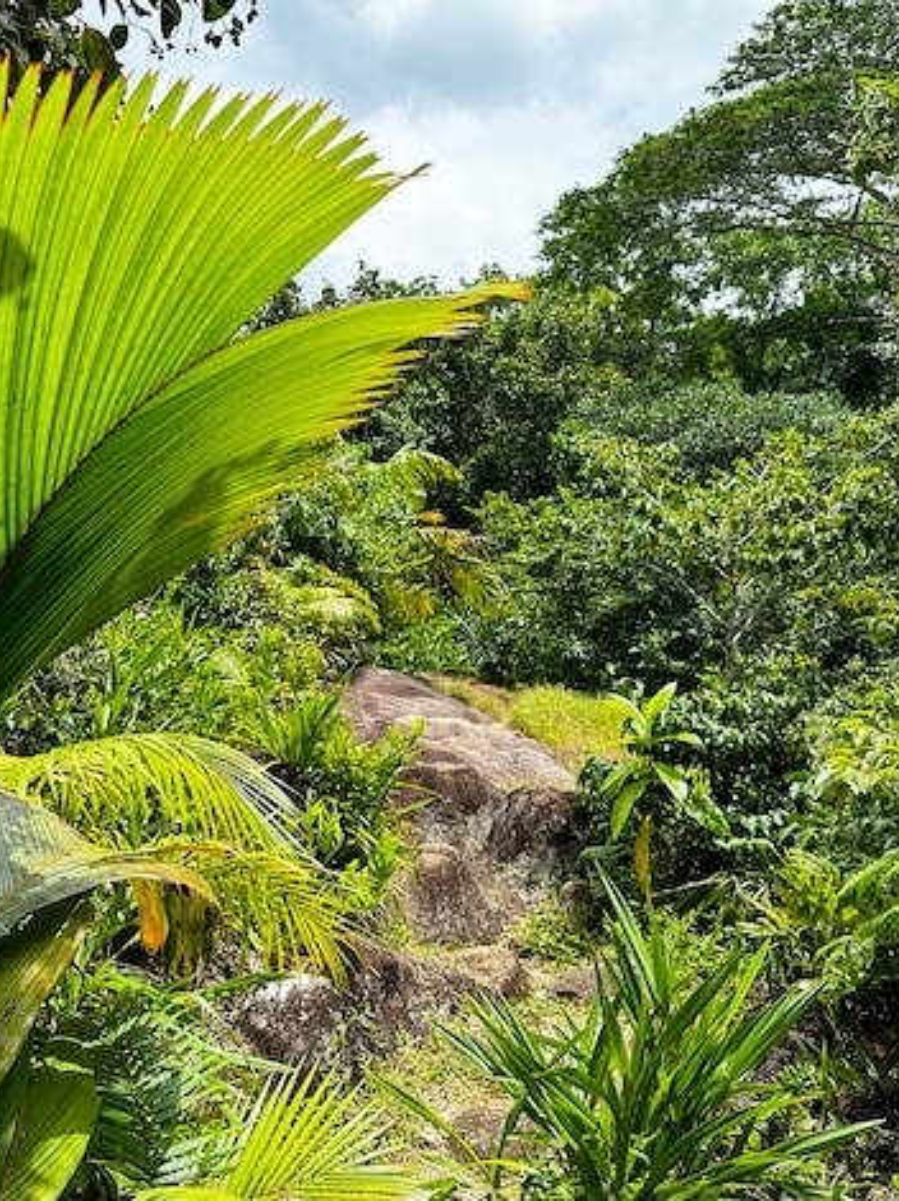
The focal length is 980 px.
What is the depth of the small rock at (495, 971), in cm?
467.6
